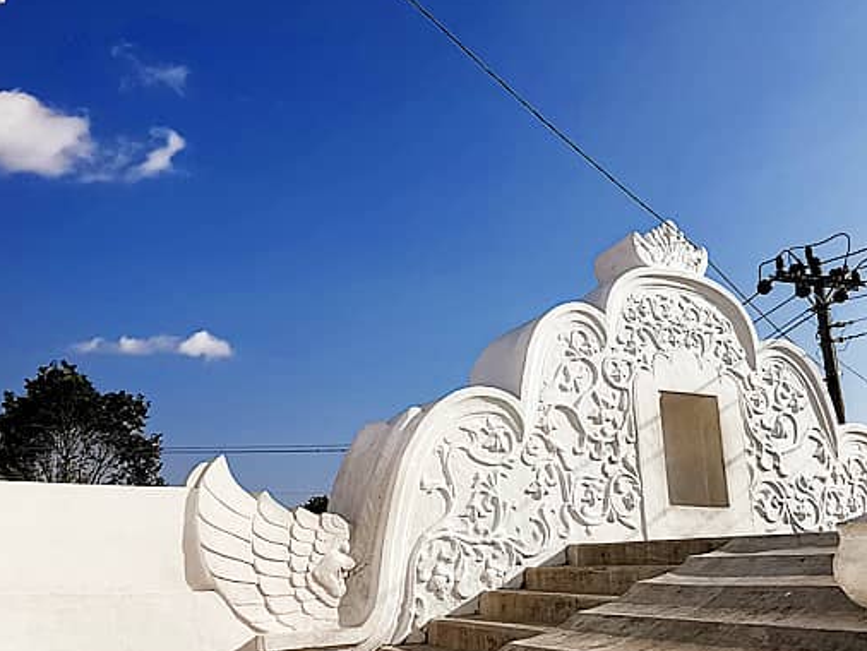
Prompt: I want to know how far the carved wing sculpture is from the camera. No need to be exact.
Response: 4.2 m.

